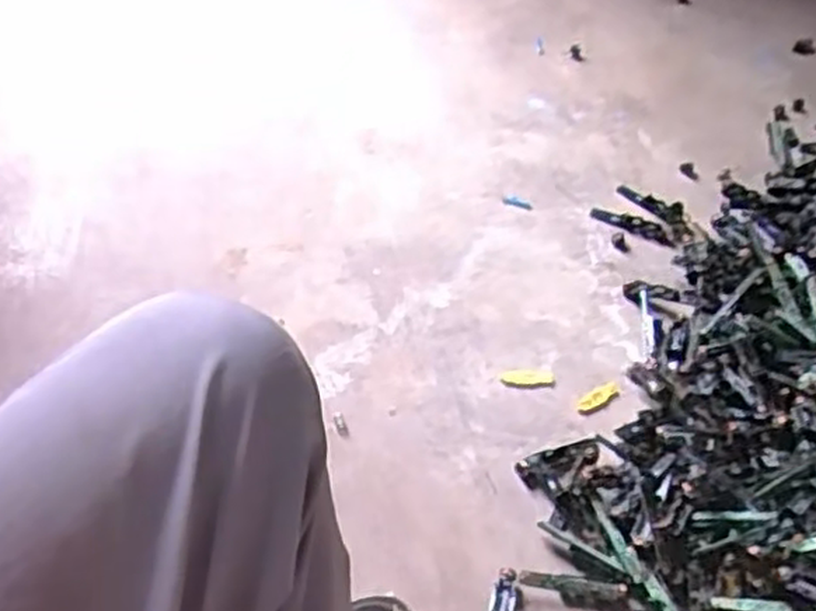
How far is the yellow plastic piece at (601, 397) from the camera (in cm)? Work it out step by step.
Opposite edges: (577, 411), (618, 386)
Real size ≈ 5.5 cm
Apparent size = √((618 − 577)² + (411 − 386)²) = 48 px
Focal length ≈ 860 px
Distance = focal length × real size ÷ apparent size = 860 × 5.5 ÷ 48 = 98.5 cm
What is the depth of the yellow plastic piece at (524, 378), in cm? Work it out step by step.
Opposite edges: (499, 379), (555, 379)
Real size ≈ 6.5 cm
Apparent size = 555 − 499 = 56 px
Distance = focal length × real size ÷ apparent size = 860 × 6.5 ÷ 56 = 99.8 cm
